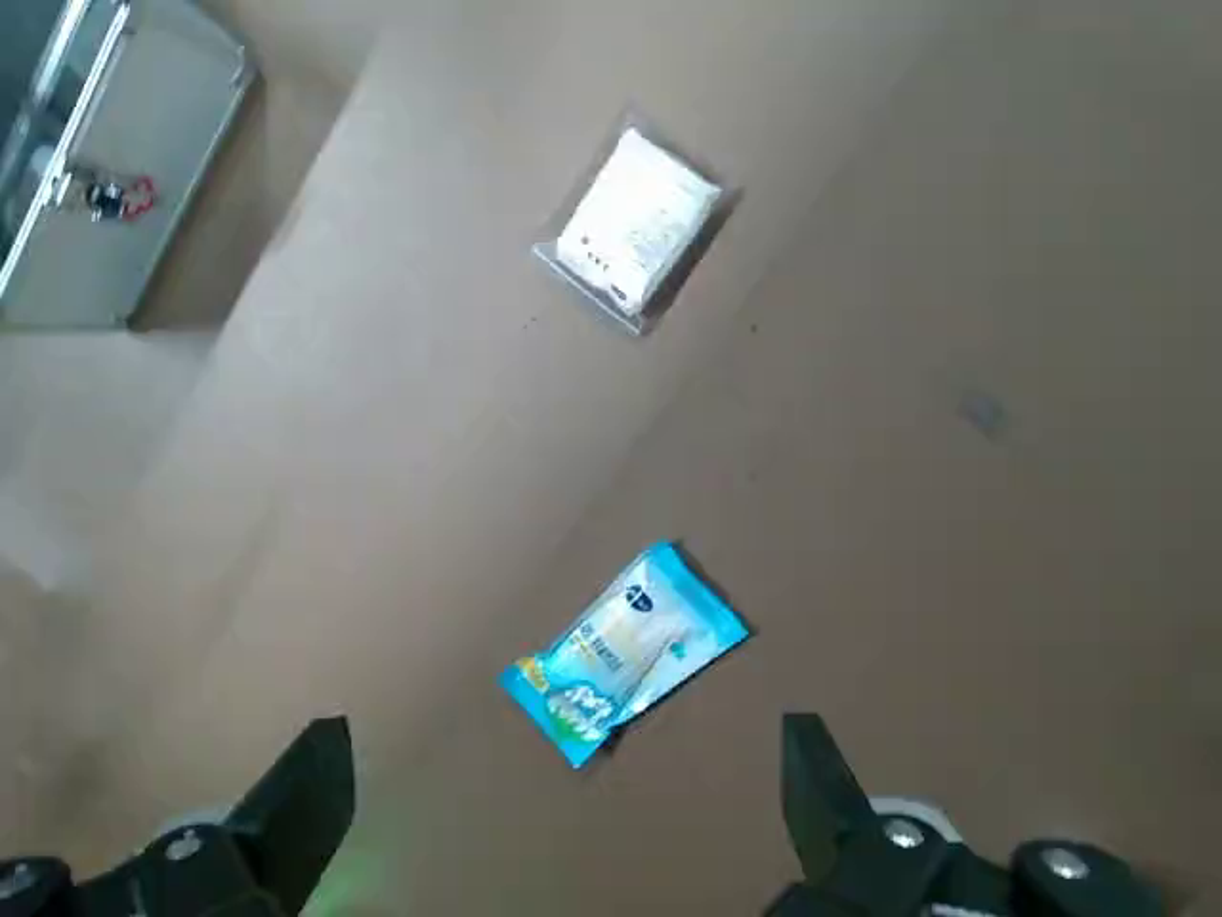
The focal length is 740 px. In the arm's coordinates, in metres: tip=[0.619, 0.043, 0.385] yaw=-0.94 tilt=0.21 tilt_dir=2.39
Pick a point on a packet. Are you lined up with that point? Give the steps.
Packet: pixel (655, 625)
Spot straight below the gripper: (713, 456)
Gap right in the picture: about -0.039 m
Gap up in the picture: about -0.126 m
Picture right, in the arm's axes = (cos(yaw), sin(yaw)) = (cos(-0.94), sin(-0.94)) = (0.590, -0.808)
Picture up, in the arm's axes = (-sin(yaw), cos(yaw)) = (0.808, 0.590)
Move = gap right * picture right + gap up * picture up = -0.039 * (0.590, -0.808) + (-0.126) * (0.808, 0.590) = (-0.125, -0.043) m
Target = tip + move = (0.619, 0.043) + (-0.125, -0.043) = (0.494, 0.000) m
Distance to move = sqrt((-0.125)^2 + (-0.043)^2) = 0.132 m
Lined up (within 0.02 m)? 0.132 >= 0.02, so no
